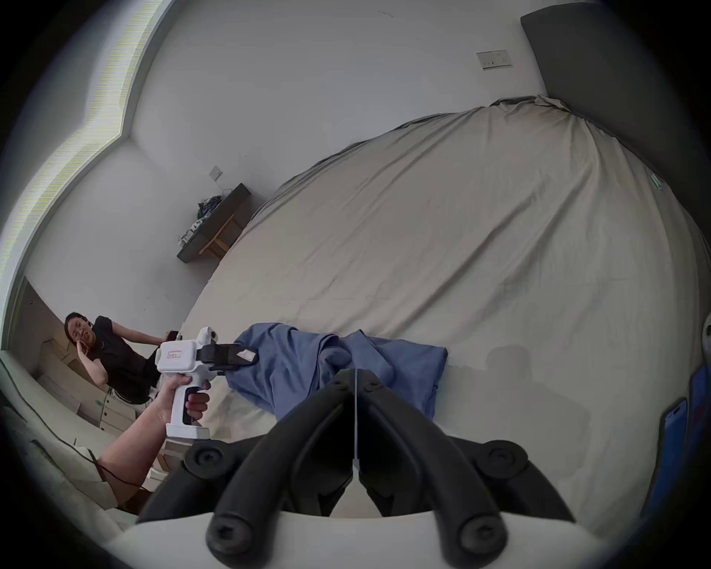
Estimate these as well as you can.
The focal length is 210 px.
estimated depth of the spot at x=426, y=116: 87.0cm.
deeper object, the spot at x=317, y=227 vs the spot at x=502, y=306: The spot at x=317, y=227.
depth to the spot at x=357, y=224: 51.5cm.
